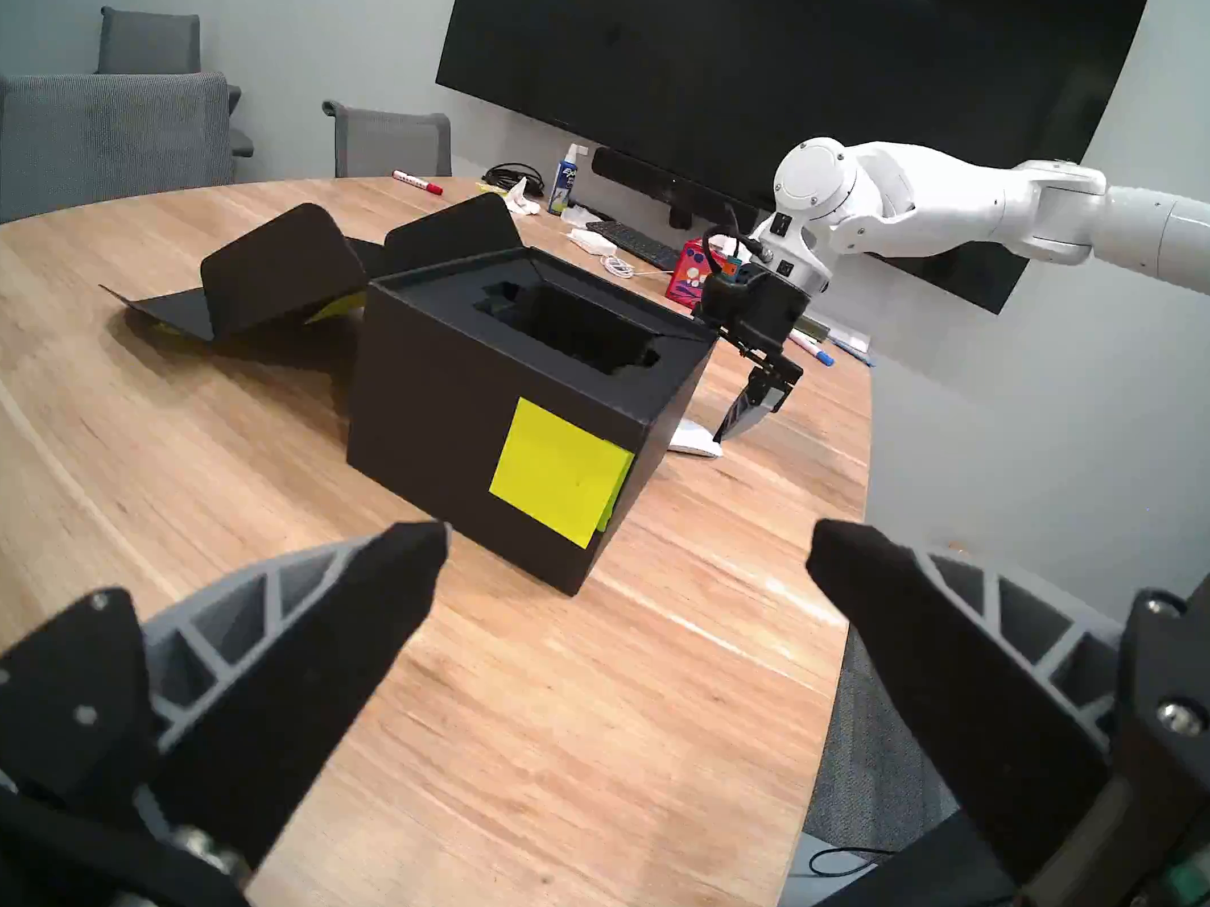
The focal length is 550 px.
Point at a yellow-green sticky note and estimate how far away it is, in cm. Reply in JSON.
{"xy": [562, 483], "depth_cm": 35.0}
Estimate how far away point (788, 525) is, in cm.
56.1
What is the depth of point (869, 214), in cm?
49.1
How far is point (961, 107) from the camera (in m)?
1.136
